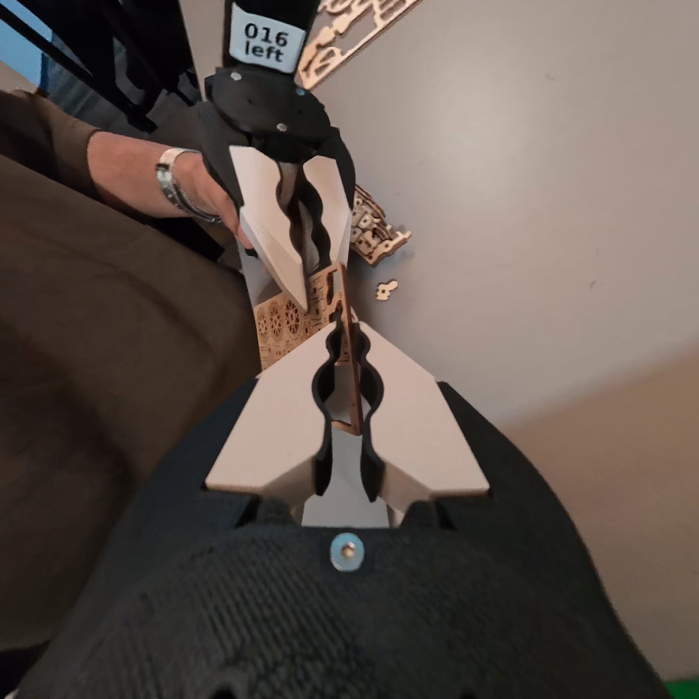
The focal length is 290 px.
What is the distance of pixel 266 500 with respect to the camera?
6.1cm

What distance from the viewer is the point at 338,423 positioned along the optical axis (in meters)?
0.166

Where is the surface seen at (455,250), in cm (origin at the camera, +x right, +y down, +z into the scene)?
(8.1, -7.6, 22.4)

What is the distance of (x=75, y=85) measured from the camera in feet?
7.554

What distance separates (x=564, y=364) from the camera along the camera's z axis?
0.184 m

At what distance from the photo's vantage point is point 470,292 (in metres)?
0.215

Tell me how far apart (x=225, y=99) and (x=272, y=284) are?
150 millimetres

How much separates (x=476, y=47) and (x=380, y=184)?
12.6 cm

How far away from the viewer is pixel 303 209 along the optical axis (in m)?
0.200

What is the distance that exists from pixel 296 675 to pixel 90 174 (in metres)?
0.419

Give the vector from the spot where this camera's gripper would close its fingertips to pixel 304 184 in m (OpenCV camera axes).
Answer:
(-0.028, -0.087, 0.027)

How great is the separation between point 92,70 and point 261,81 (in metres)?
1.235

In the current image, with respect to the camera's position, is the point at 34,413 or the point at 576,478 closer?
the point at 576,478

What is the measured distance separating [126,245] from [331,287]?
245mm

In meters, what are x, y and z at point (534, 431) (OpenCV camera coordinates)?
(0.117, 0.052, 0.186)

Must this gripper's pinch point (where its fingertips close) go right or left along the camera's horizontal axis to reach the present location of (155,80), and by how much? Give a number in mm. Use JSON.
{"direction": "left", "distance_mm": 604}

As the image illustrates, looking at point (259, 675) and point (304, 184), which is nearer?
point (259, 675)

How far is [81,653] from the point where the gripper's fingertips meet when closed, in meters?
0.131

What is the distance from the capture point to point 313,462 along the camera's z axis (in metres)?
0.069

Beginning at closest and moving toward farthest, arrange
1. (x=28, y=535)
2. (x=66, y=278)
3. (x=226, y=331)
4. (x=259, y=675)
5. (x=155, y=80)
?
(x=259, y=675), (x=28, y=535), (x=66, y=278), (x=226, y=331), (x=155, y=80)

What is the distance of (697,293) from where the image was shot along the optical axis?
0.162 metres

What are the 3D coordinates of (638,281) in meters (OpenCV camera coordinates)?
(0.171, -0.040, 0.174)

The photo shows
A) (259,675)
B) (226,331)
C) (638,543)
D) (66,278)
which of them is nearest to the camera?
(259,675)

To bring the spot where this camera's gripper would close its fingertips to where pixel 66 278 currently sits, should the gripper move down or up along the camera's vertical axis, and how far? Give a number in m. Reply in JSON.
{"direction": "up", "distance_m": 0.042}

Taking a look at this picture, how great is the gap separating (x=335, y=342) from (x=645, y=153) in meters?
0.231

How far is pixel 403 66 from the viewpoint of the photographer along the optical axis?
0.874 ft
